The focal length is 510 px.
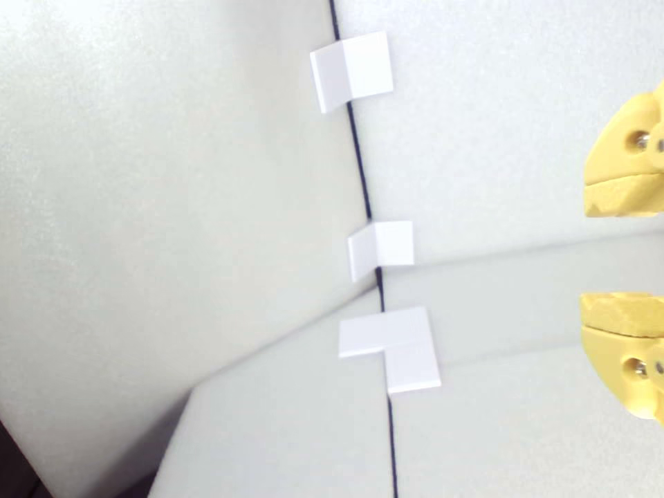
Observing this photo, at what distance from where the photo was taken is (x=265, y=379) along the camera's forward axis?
0.640m

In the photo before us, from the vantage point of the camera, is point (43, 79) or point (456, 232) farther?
point (456, 232)

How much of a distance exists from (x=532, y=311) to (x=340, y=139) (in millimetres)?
315

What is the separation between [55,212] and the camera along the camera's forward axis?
1.799ft

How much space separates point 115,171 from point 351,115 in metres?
0.302

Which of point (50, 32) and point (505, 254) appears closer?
point (50, 32)

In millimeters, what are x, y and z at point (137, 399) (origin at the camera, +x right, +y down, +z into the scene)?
(-256, 198, 668)

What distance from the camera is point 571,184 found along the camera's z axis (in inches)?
27.52

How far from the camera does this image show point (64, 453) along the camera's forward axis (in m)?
0.665

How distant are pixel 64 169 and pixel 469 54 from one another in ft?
1.567

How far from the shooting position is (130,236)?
0.586 meters

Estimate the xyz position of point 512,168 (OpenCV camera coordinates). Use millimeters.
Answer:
(235, -105, 695)

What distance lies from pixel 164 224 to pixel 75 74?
17.8 centimetres

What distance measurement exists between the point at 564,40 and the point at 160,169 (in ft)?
1.613

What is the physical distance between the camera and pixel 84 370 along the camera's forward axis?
628mm

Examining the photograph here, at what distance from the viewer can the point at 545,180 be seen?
2.293ft

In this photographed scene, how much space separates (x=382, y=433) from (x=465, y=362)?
12.9cm

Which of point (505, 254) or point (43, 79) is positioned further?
point (505, 254)

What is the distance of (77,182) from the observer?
0.545 m

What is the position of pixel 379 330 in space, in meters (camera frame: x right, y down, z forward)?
(0.061, 0.105, 0.665)

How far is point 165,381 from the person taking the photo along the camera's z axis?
0.671 m
